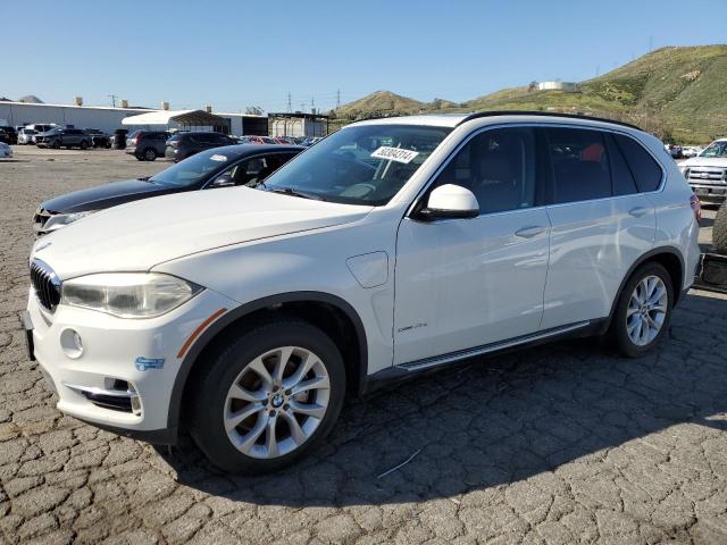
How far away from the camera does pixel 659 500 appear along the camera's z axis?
9.75 feet

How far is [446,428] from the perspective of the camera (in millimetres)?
3600

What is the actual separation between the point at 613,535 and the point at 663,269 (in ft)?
8.85

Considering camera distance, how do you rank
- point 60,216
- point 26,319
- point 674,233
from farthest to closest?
point 60,216 > point 674,233 > point 26,319

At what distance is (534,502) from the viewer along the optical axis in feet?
9.55

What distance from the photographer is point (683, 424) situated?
3.77 m

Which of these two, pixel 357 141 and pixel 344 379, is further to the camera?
pixel 357 141

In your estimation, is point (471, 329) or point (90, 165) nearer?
point (471, 329)

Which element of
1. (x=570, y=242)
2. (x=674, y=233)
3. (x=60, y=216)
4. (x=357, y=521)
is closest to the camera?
(x=357, y=521)

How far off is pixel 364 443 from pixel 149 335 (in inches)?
55.9

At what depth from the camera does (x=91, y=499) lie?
9.26 feet

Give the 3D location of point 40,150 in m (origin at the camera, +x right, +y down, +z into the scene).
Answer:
(-22.78, -8.61, 42.59)

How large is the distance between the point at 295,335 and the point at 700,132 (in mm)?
65888

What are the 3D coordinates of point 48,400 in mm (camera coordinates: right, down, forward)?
(-1969, 798, 3773)

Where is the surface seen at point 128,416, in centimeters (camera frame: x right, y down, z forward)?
(-104, 64, 268)

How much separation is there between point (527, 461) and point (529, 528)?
1.92ft

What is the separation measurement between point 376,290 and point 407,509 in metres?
1.07

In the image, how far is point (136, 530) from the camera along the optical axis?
261 cm

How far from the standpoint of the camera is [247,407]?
289 centimetres

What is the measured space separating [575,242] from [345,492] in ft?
7.36

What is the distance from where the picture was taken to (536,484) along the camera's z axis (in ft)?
10.1

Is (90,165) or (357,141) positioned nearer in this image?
(357,141)

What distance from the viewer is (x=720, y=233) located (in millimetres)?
6172
